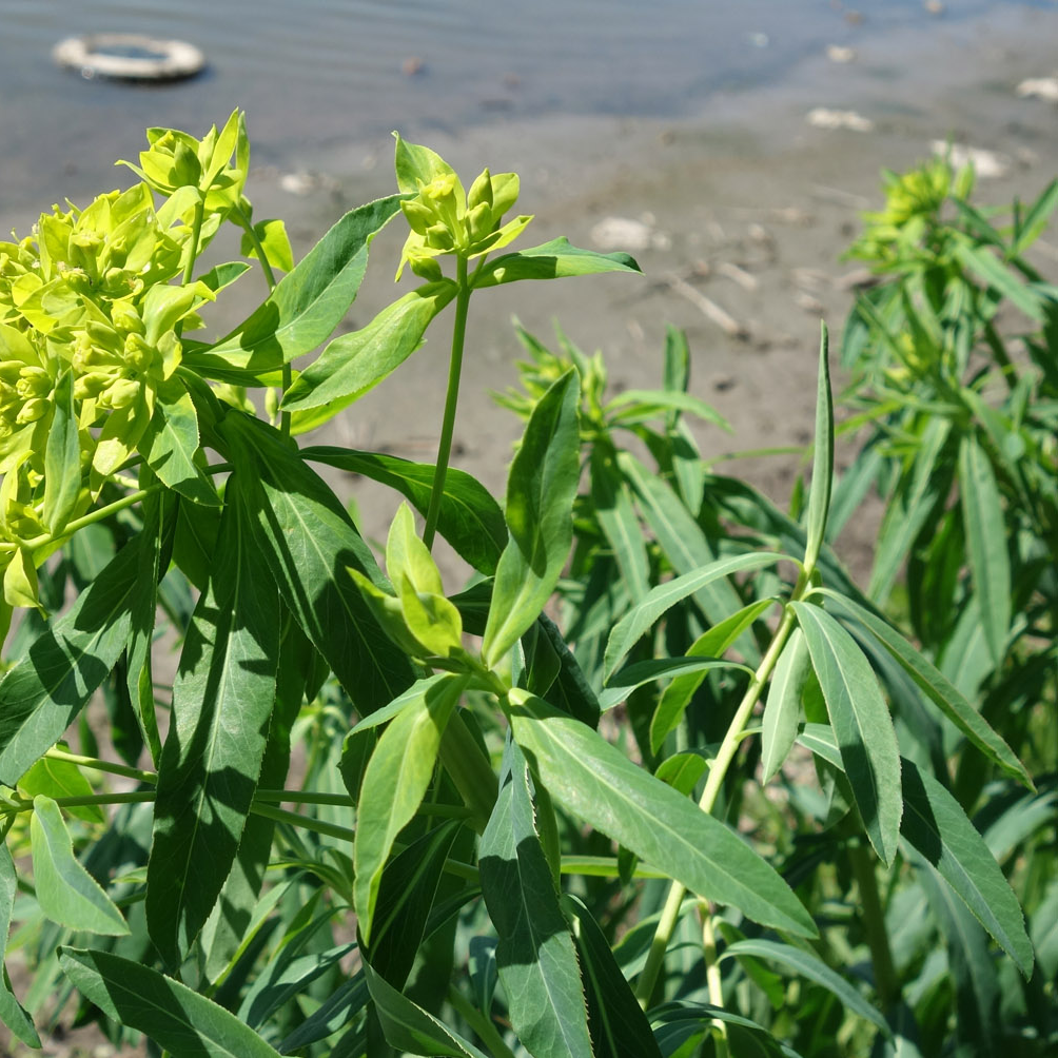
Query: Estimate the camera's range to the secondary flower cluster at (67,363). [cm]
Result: 28.7 centimetres
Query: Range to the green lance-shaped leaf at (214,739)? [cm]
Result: 29.6 centimetres
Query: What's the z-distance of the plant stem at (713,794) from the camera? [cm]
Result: 32.9 centimetres
